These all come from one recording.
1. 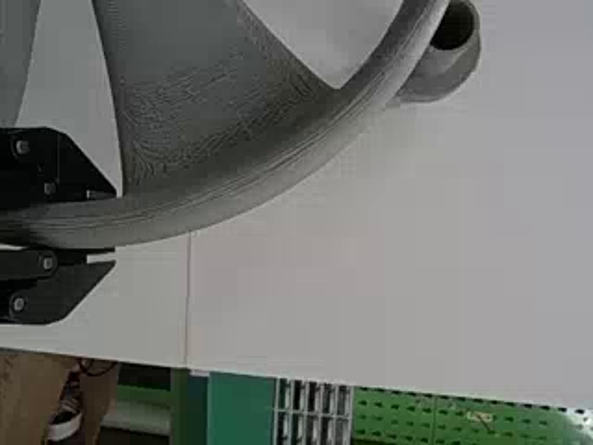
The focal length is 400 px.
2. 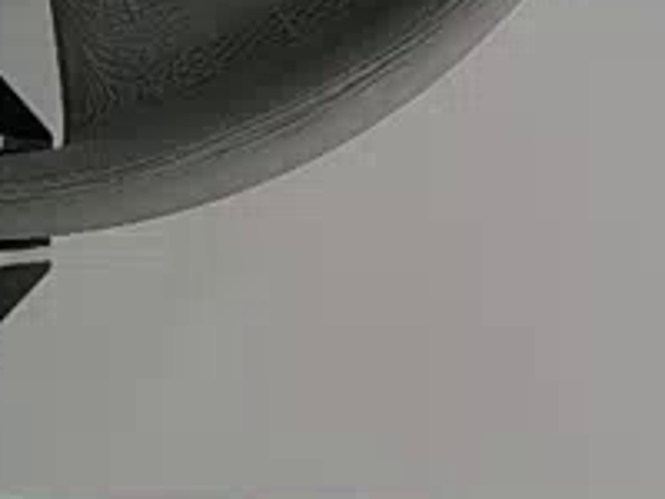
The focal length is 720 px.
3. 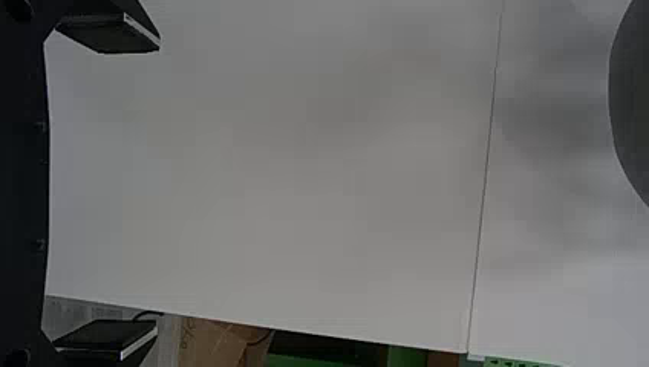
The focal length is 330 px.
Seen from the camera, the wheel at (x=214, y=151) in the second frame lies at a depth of 11.7 centimetres.
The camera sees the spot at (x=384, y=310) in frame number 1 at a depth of 38.0 centimetres.
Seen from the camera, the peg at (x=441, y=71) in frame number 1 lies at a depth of 26.3 centimetres.
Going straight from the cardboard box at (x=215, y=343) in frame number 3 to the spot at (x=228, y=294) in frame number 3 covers 41.7 centimetres.
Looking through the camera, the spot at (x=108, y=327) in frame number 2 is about 35.5 centimetres away.
